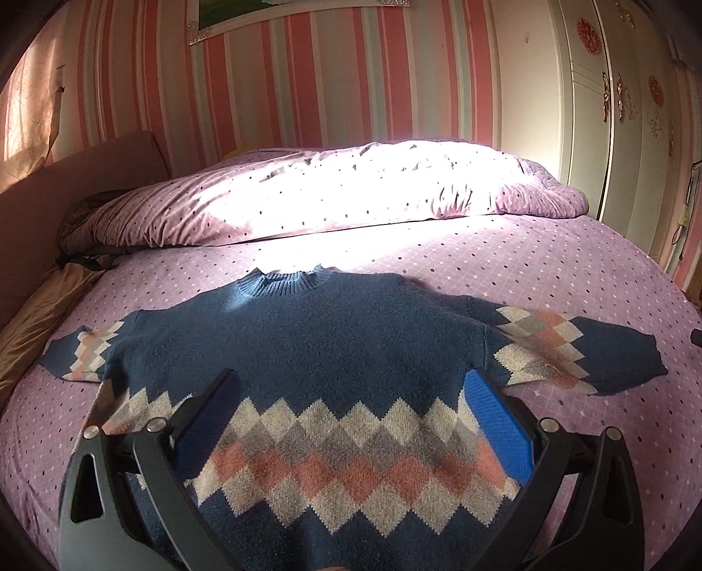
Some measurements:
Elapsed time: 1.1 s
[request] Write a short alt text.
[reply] Gripper fingers over a sweater laid flat.
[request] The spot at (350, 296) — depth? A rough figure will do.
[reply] 41 cm.
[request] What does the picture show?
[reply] A patterned knit sweater is spread out on a bed, with two gripper fingers reaching in from the bottom of the view.
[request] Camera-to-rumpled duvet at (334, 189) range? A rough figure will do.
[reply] 65 cm.
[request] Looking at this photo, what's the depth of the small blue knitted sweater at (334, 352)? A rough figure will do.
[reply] 33 cm.
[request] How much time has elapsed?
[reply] The elapsed time is 1.1 s.
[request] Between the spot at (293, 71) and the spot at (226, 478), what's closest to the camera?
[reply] The spot at (226, 478).
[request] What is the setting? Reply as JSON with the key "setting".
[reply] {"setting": "bedroom"}
